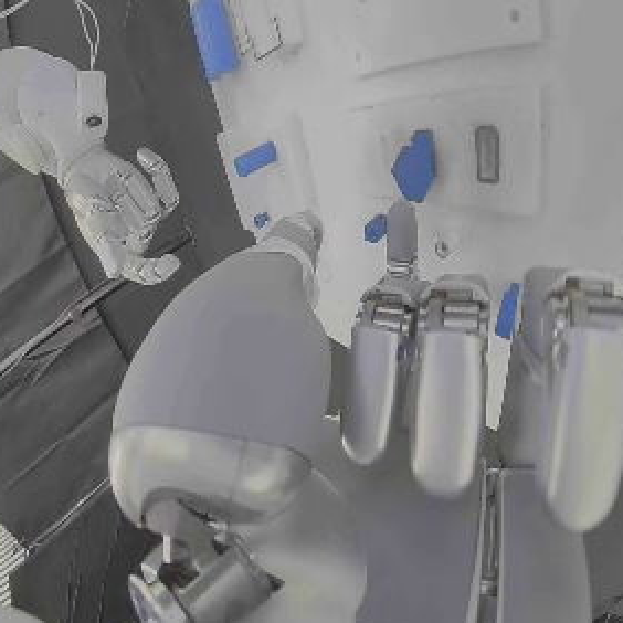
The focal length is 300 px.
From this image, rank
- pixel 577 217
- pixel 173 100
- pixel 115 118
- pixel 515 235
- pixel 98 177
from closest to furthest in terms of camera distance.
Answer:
pixel 577 217 → pixel 515 235 → pixel 98 177 → pixel 173 100 → pixel 115 118

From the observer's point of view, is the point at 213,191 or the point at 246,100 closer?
the point at 246,100

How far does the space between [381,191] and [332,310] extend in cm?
15.2

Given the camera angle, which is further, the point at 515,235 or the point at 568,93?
the point at 515,235

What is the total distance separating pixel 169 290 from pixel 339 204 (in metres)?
1.041

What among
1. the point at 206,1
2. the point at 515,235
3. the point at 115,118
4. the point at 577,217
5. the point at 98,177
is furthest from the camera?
the point at 115,118

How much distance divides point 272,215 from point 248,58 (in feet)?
0.420

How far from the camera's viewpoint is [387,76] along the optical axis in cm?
14.8

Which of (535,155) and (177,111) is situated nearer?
(535,155)

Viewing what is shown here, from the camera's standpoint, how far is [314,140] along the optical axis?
0.728 ft

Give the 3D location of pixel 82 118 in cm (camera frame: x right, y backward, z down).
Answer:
(-23.1, -22.0, -14.2)

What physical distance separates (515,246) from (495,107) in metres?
0.064

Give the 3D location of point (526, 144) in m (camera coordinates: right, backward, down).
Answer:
(0.100, -0.106, -0.058)

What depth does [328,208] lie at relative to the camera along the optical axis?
25.0cm

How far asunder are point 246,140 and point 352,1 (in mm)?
169

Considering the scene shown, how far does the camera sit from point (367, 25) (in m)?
0.133

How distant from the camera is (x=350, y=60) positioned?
15.4cm

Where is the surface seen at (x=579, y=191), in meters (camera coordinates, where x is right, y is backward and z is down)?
(0.127, -0.101, -0.040)

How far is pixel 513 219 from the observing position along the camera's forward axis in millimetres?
134

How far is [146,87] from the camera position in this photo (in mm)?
525

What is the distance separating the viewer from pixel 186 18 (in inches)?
11.58

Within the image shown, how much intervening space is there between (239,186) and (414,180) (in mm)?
236

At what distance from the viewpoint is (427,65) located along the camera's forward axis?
127 millimetres
